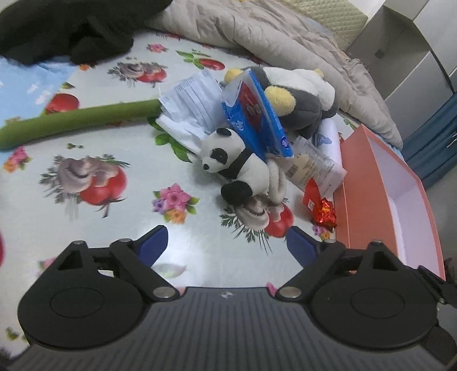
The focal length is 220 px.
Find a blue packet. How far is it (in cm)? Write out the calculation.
Location: (250, 114)
Edges: (232, 80), (272, 154)
Apparent size = √((272 − 232)² + (154 − 80)²) = 84 px
True size ≈ 12.5 cm
Distance = focal length × true size / apparent size = 220 × 12.5 / 84 = 32.7 cm
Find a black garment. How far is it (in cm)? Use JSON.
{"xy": [91, 31], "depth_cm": 29.4}
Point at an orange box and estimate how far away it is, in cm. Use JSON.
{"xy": [381, 201], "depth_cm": 27.7}
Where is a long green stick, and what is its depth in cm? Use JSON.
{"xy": [57, 121], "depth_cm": 22.7}
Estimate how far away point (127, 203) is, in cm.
24.3
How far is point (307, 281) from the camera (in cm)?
6.4
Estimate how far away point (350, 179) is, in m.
0.38
